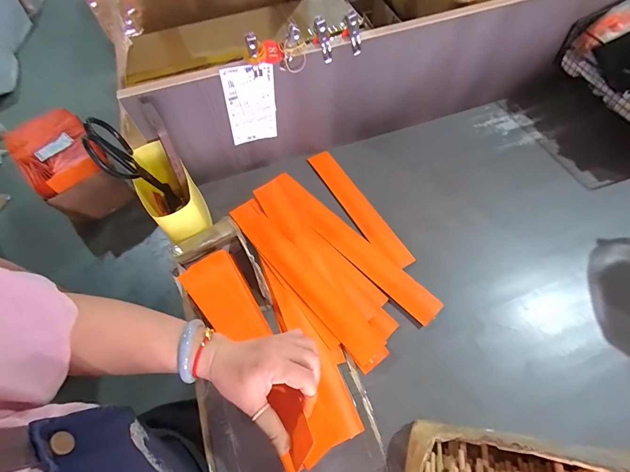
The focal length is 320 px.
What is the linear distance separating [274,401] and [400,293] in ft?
0.758

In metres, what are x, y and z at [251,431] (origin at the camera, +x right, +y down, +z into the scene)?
(-0.080, 0.245, 0.397)

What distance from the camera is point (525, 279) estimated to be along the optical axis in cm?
48.3

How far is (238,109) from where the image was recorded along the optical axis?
495mm

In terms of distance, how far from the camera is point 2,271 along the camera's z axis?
26.5 centimetres

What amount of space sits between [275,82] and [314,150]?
16.0 cm

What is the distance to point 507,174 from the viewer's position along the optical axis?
0.577 meters

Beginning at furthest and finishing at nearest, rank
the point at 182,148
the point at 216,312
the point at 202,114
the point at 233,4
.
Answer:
the point at 233,4, the point at 182,148, the point at 202,114, the point at 216,312

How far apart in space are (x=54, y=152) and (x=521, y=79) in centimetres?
155.0

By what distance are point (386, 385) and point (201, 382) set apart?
0.248 m

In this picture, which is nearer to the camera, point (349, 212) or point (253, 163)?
point (349, 212)

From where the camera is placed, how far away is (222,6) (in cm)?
77.2

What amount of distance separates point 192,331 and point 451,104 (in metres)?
0.608

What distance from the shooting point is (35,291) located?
0.908 ft

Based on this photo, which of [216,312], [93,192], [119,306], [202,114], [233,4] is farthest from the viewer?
[93,192]

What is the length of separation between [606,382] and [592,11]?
61.8cm

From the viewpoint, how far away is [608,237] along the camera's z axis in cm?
50.8

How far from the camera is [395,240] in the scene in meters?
0.512

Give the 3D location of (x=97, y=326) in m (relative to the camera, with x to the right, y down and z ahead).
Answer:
(-0.226, 0.093, 0.329)

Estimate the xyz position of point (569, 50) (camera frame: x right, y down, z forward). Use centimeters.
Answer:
(48.5, -35.5, 60.5)

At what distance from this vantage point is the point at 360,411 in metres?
0.405

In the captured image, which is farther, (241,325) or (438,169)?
(438,169)

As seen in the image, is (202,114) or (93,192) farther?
(93,192)
